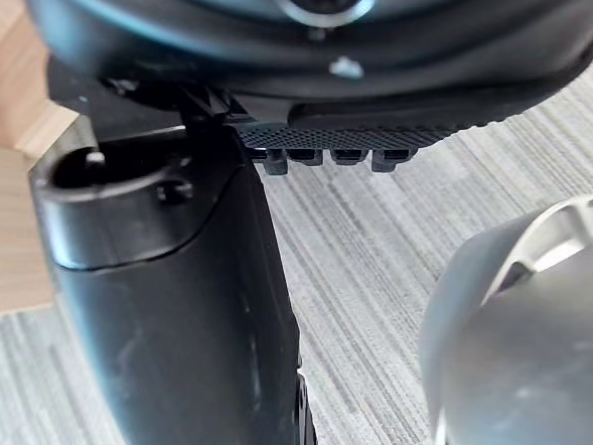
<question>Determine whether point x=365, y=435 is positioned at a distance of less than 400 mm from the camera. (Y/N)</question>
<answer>N</answer>
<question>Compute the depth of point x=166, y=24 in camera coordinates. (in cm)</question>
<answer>around 3.7 cm</answer>
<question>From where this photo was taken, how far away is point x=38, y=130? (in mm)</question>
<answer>around 831 mm</answer>
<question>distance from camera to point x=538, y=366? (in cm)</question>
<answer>around 8.2 cm</answer>
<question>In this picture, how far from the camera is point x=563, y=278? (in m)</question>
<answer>around 0.112 m</answer>
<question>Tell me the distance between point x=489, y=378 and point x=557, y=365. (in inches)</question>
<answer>around 1.0 in</answer>
